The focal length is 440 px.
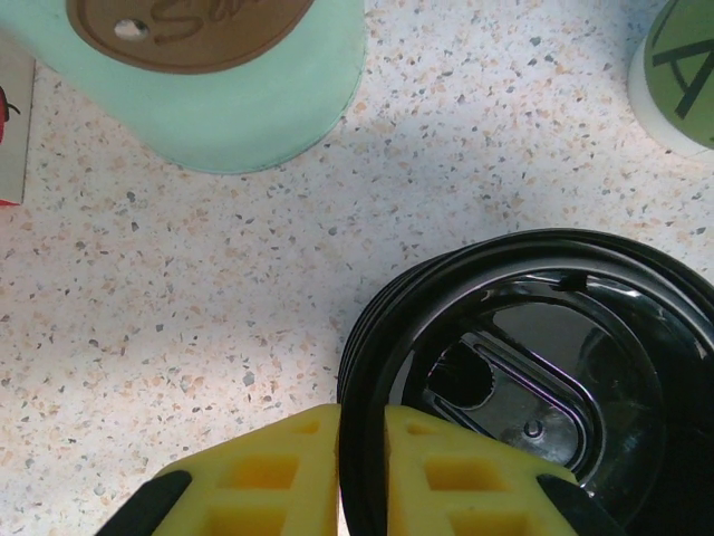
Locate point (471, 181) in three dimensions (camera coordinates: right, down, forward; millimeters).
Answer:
(43, -33, 165)

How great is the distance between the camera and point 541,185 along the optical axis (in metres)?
0.164

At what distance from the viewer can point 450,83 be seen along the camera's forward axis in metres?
0.169

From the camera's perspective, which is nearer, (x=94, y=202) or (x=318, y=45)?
(x=318, y=45)

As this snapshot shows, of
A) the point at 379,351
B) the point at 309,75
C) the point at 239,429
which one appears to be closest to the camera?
the point at 379,351

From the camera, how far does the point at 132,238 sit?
0.543 feet

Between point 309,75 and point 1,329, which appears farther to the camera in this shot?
point 1,329

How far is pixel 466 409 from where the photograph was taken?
10.6 cm

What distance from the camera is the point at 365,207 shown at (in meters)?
0.165

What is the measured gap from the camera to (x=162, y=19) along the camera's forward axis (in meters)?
0.082

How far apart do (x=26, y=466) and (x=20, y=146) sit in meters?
0.120

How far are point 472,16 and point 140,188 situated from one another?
0.148 m

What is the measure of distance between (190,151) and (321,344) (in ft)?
0.267

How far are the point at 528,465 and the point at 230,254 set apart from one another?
0.128 m

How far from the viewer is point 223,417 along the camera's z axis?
0.519 feet

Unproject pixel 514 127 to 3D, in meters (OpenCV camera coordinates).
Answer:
(0.061, -0.054, 0.166)

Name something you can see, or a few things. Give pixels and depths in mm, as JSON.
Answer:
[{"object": "top lid", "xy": [537, 369], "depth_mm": 105}, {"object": "pale-green cup", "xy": [212, 88], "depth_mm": 108}]

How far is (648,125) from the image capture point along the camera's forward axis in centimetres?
16.1
